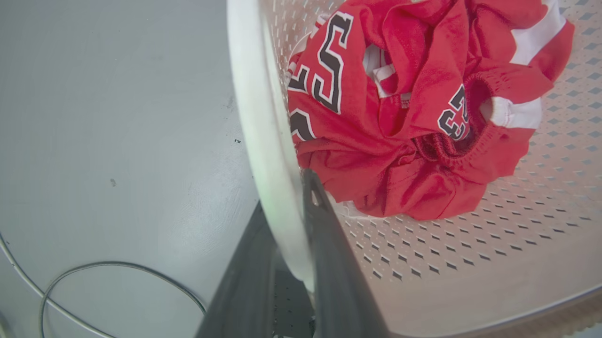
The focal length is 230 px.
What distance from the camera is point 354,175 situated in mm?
205

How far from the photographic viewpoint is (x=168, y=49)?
380mm

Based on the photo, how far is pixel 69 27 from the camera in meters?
0.362

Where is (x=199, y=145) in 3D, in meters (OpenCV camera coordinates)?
(-0.153, -0.023, 0.353)

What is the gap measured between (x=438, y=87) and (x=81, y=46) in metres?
0.528

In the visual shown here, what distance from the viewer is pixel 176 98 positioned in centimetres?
38.3

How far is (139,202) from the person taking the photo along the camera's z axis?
393 millimetres

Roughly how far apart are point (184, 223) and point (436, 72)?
0.390 metres

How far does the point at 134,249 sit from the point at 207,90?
0.312 metres

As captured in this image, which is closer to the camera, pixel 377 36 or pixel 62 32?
pixel 377 36

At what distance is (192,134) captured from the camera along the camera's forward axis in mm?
362

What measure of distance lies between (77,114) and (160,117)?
145 millimetres

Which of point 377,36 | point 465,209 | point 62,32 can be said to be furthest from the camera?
point 62,32

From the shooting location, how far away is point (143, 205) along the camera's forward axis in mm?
392

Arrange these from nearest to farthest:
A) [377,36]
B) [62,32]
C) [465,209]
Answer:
[377,36]
[465,209]
[62,32]

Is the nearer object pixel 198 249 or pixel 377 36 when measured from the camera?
pixel 377 36

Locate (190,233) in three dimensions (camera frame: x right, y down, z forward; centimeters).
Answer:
(-17.6, 11.8, 36.9)

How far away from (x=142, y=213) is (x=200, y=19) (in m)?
0.345

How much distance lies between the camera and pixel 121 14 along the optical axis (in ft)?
1.205

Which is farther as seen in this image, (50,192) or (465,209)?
(50,192)

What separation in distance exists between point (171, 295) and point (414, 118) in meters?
0.445

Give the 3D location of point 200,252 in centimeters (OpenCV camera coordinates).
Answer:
(-15.9, 14.8, 36.7)

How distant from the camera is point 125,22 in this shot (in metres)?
0.369
